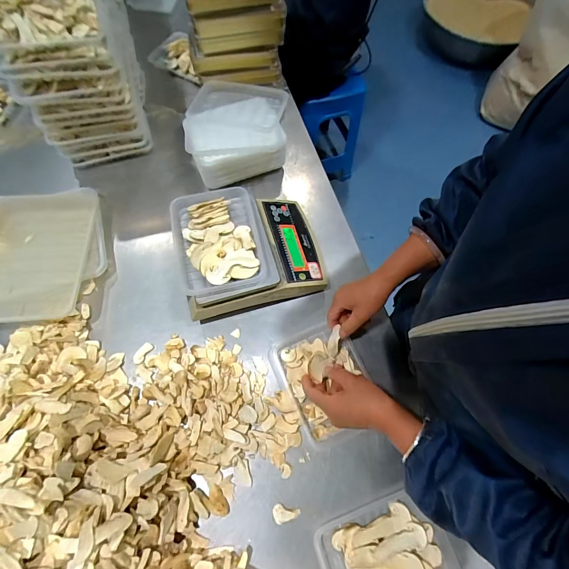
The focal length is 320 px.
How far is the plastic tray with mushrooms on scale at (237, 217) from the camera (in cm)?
53.3
